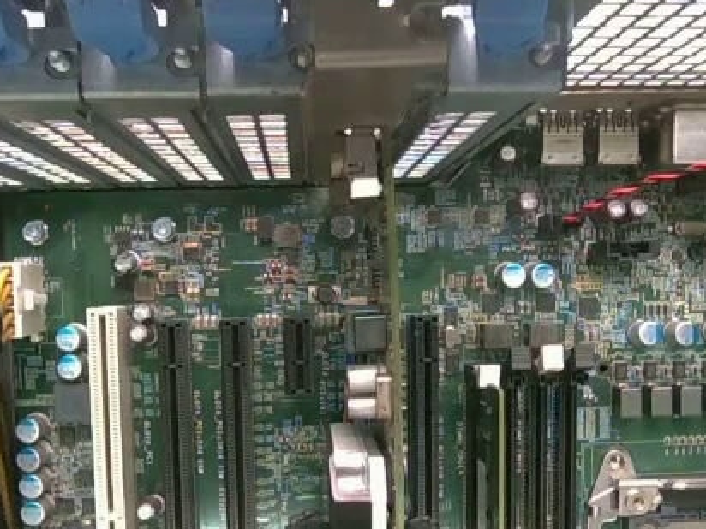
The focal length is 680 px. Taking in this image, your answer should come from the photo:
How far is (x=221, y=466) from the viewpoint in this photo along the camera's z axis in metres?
0.219

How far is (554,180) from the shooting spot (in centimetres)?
22.7

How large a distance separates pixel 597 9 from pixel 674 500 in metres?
0.170

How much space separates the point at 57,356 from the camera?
21.5 cm

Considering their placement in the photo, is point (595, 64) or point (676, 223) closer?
point (595, 64)

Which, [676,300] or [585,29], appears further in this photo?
[676,300]

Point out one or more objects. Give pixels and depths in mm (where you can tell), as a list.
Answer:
- green board (263,271): 222 mm
- back wall (125,144): 151 mm
- gpu (358,495)

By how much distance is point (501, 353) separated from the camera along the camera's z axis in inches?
8.88

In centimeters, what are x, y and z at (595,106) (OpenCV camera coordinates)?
(7.3, -4.7, 21.1)

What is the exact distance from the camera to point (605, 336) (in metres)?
0.230

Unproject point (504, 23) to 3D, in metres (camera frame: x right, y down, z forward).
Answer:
(0.023, -0.037, 0.109)

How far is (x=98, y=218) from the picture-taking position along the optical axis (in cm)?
21.9

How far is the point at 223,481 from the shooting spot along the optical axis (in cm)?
21.9

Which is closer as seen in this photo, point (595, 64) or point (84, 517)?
point (595, 64)

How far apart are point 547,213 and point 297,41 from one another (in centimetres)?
13.7

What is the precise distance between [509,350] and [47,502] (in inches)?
6.34

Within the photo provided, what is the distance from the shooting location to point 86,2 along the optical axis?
0.100 metres

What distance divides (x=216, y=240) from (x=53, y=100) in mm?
109
